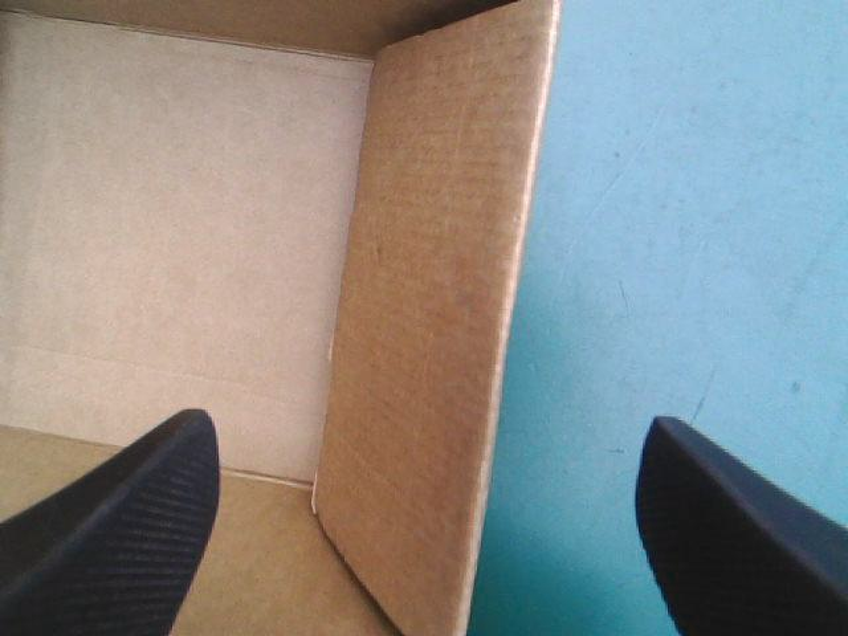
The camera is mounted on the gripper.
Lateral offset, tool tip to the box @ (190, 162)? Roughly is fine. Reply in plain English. Compared with the fingertips, the box @ (190, 162) sits off to the side by 10 cm left.
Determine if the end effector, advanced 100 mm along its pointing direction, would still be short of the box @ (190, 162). Yes
